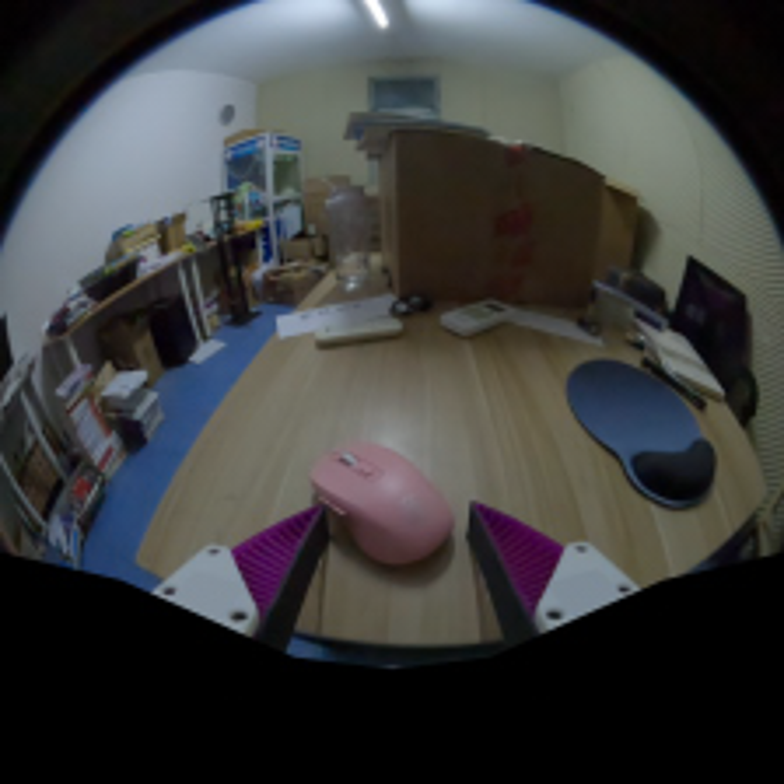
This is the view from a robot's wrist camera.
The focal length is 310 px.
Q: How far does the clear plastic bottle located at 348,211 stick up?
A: 19.3 cm
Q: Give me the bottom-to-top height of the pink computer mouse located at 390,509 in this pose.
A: 4.1 cm
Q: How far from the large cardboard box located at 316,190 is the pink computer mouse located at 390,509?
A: 340.7 cm
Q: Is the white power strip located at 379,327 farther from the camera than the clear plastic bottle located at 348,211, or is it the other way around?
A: the clear plastic bottle
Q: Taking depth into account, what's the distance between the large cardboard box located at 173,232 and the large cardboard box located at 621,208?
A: 333.1 cm
